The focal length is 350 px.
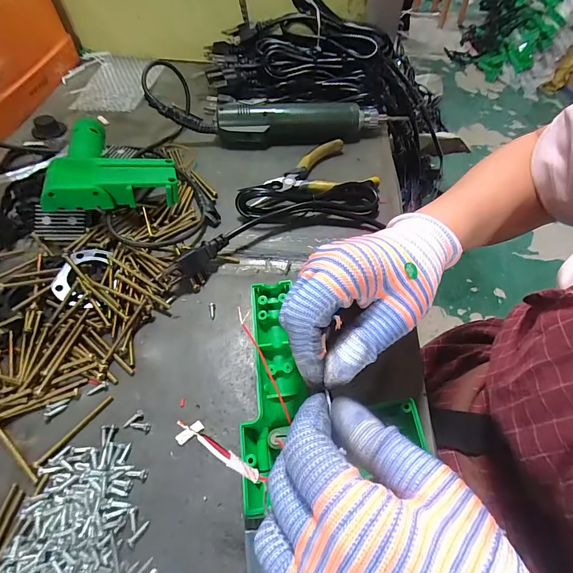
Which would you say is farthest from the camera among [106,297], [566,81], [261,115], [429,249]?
[566,81]

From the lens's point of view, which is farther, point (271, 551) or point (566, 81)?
point (566, 81)

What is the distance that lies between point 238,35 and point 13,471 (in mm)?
574

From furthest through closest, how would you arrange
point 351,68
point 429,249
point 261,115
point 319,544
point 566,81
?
point 566,81 > point 351,68 > point 261,115 > point 429,249 > point 319,544

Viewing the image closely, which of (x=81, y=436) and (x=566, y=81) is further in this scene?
(x=566, y=81)

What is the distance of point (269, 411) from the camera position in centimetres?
24.5

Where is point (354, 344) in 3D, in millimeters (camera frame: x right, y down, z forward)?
(38, 32, 191)

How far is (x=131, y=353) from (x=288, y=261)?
0.156 m

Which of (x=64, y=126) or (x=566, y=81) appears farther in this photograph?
(x=566, y=81)

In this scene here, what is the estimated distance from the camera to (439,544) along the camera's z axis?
127mm

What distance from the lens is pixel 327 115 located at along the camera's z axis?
0.438 m

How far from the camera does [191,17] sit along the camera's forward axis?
1.711ft

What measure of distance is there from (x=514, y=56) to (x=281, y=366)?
280.1 cm

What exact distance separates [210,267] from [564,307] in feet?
0.895

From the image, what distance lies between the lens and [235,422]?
259mm

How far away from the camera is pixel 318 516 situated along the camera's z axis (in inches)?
5.57

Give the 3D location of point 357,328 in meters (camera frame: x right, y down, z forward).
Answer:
(0.041, 0.024, 0.195)

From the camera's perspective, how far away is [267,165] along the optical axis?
434 mm

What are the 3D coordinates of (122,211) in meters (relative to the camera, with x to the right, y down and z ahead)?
(-0.169, -0.079, 0.368)

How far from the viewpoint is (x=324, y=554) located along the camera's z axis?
138 mm

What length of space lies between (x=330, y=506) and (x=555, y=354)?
14.6cm

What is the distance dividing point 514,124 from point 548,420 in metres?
2.288

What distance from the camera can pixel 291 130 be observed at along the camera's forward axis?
0.440 m
